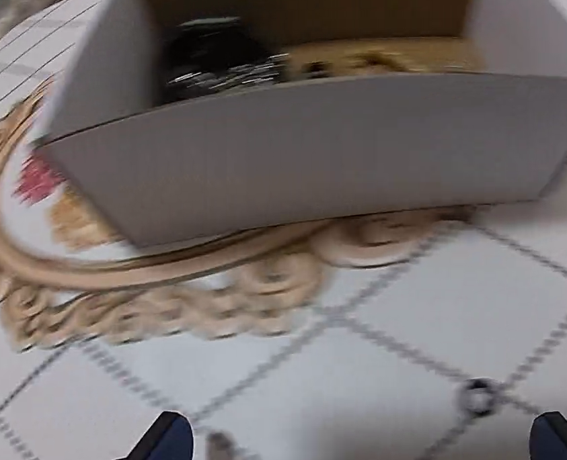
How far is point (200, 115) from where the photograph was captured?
0.107 meters

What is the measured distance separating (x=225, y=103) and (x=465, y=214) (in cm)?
10.3

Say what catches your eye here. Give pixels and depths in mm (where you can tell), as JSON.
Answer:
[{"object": "small dark ring", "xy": [478, 396]}, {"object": "beige lace doily", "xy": [100, 268]}, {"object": "white cardboard box", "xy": [315, 161], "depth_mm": 127}]

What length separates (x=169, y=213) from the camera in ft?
0.478

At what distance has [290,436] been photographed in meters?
0.123

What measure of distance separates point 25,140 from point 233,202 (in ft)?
0.581

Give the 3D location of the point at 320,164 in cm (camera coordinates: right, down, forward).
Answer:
(1.1, -2.1, 12.9)

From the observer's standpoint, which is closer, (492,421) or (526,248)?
(492,421)

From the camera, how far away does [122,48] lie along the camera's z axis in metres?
0.160

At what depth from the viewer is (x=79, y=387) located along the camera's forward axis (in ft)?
0.468

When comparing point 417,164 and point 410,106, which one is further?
point 417,164

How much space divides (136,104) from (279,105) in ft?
0.318

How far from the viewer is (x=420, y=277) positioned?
143 millimetres

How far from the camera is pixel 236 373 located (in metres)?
0.136

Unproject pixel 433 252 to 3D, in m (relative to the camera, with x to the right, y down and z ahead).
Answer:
(0.056, 0.008, 0.146)

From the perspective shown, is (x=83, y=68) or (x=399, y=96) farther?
(x=83, y=68)

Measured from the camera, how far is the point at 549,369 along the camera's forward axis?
11.8cm

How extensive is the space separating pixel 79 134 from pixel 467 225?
139 mm
